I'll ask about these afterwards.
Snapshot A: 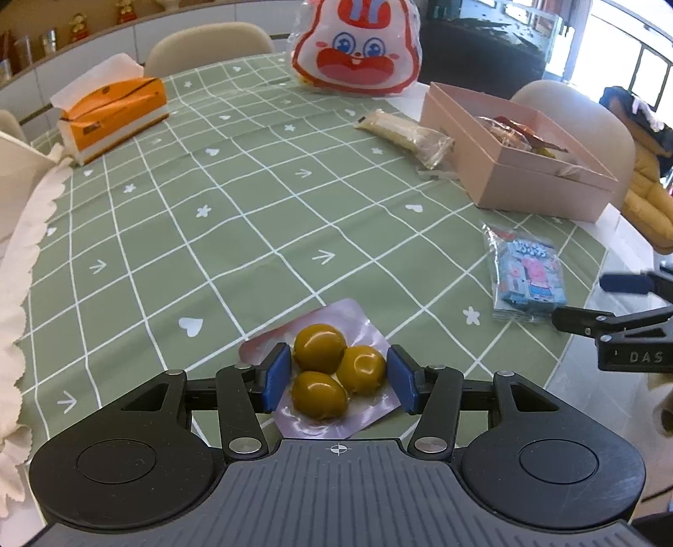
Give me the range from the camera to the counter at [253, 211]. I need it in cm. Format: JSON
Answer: {"result_cm": 24.3}
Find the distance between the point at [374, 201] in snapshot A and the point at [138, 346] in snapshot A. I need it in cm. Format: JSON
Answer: {"result_cm": 21.2}
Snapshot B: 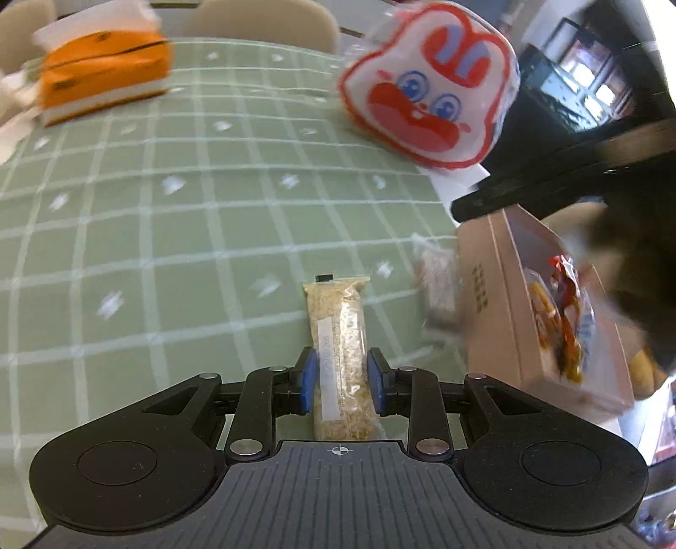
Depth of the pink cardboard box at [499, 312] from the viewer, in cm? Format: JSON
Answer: {"result_cm": 21.4}
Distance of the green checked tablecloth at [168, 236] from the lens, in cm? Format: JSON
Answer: {"result_cm": 18.9}
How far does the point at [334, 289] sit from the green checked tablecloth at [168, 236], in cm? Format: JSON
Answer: {"result_cm": 11.8}
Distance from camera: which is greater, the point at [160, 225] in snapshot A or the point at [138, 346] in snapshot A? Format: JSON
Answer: {"result": "point at [160, 225] in snapshot A"}
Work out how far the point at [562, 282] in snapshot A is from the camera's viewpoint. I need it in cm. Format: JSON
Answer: {"result_cm": 20.0}
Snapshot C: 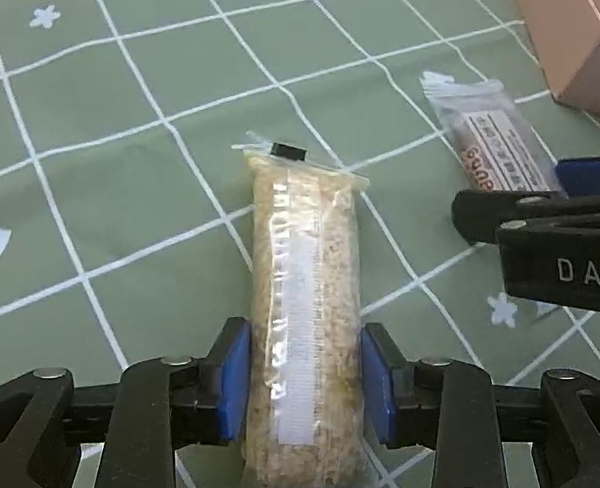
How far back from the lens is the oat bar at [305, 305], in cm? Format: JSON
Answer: {"result_cm": 15.1}
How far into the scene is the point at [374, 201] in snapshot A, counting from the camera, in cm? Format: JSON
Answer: {"result_cm": 26.2}
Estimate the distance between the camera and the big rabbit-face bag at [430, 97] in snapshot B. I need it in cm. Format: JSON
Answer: {"result_cm": 30.8}
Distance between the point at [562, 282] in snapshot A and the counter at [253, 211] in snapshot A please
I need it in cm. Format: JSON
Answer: {"result_cm": 25.2}
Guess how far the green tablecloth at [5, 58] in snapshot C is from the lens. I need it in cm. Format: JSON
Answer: {"result_cm": 20.1}
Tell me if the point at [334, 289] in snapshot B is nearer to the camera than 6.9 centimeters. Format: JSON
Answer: {"result": false}
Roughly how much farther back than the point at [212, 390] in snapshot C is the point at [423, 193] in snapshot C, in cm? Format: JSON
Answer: {"result_cm": 11.1}
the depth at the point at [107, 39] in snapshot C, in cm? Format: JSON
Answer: {"result_cm": 21.8}
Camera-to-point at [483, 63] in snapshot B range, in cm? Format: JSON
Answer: {"result_cm": 27.2}
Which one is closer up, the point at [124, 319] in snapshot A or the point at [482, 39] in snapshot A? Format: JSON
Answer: {"result": "point at [124, 319] in snapshot A"}
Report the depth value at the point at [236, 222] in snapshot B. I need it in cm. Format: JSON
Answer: {"result_cm": 21.8}
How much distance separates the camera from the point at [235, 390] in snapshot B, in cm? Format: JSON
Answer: {"result_cm": 9.0}
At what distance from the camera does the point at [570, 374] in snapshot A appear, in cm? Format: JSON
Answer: {"result_cm": 16.7}
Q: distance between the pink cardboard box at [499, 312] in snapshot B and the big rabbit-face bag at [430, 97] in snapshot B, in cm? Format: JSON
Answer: {"result_cm": 25.1}
